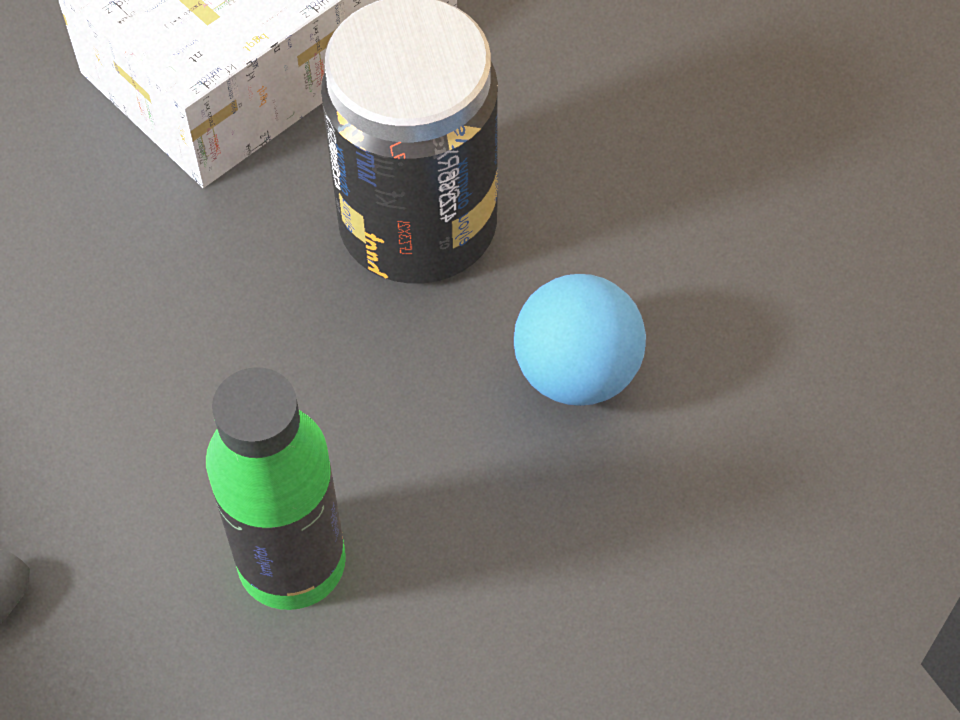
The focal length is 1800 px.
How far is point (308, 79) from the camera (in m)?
0.853
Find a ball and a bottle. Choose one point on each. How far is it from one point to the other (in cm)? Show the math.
Ball: at (579, 339), depth ≈ 74.6 cm
Bottle: at (274, 491), depth ≈ 65.5 cm
Difference in the image plane ≈ 12.9 cm
Depth difference = 74.6 - 65.5 = 9.1 cm
Total distance = √(difference in the image plane² + depth difference²) = √(12.9² + 9.1²) = 15.8 cm
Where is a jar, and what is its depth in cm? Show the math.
Pixel: (412, 138)
Opposite edges: (328, 142), (497, 142)
Span in pixels = 497 - 328 = 169 px
Real span ≈ 7.2 cm
Depth = focal length × real span / span in pixels = 1800 × 7.2 / 169 = 76.7 cm
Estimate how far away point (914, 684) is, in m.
0.725
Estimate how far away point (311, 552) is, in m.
0.703
